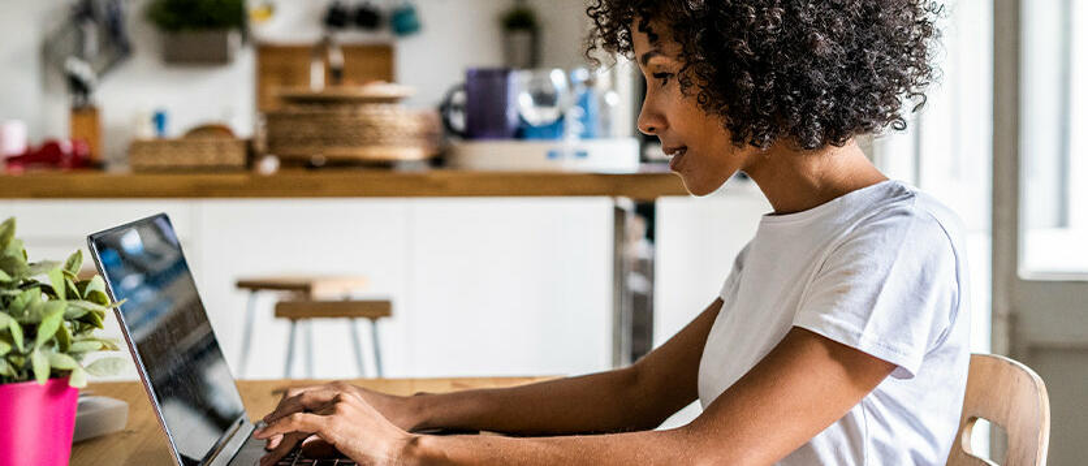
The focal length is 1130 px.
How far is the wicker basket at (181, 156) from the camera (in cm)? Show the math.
Opposite edges: (127, 154), (249, 155)
Real span ≈ 29.1 cm
Span in the image = sqrt((249 - 127)^2 + (155 - 154)^2) = 122 px
Depth = focal length * real span / span in the image = 1130 * 29.1 / 122 = 269.5 cm
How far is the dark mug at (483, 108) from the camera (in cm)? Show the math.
Opposite edges: (438, 106), (517, 106)
Real span ≈ 19.7 cm
Span in the image = 517 - 438 = 79 px
Depth = focal length * real span / span in the image = 1130 * 19.7 / 79 = 281.8 cm
